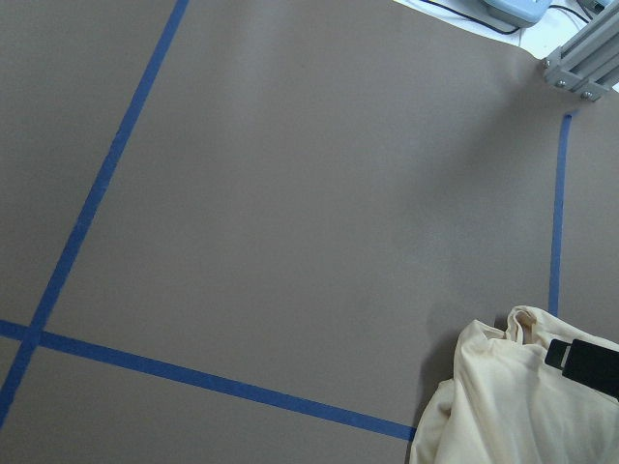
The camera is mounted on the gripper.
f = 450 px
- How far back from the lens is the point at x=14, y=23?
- approx. 358 mm
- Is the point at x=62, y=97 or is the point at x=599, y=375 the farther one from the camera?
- the point at x=62, y=97
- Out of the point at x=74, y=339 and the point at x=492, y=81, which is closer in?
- the point at x=74, y=339
